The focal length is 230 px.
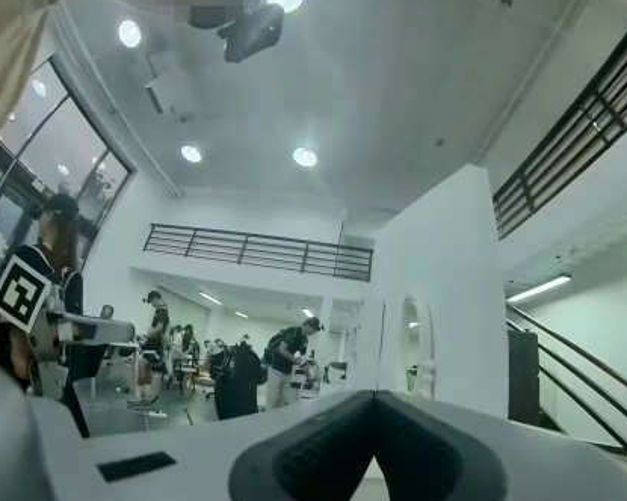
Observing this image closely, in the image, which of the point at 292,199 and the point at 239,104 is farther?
the point at 292,199

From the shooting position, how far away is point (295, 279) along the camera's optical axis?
208.64 inches

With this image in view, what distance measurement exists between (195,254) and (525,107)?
8455 mm

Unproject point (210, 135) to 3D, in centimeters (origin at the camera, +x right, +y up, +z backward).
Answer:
(-285.5, 309.0, -602.0)

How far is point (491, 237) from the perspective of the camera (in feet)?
2.302

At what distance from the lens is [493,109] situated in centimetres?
357.1

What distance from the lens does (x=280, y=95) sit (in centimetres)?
481.3

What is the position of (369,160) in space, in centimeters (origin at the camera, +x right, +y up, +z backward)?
(136.0, 237.4, -572.9)

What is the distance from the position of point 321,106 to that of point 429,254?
191.10 inches

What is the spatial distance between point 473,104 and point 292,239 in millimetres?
5183

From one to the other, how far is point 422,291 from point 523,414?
88.7cm

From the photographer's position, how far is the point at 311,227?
616.9 cm

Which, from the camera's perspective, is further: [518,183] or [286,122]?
[286,122]

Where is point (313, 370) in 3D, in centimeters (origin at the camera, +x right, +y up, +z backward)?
(-7.9, -209.6, -375.9)

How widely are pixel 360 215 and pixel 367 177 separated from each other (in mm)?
1102

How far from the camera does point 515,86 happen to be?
2.957m

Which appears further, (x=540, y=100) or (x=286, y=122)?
(x=286, y=122)

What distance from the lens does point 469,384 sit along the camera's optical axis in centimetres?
58.5

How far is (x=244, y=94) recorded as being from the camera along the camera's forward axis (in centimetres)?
491.6

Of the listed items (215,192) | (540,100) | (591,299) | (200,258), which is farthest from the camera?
(215,192)

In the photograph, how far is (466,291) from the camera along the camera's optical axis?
757mm

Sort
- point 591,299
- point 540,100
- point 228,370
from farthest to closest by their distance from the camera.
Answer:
1. point 540,100
2. point 591,299
3. point 228,370

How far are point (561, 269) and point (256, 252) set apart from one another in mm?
6181
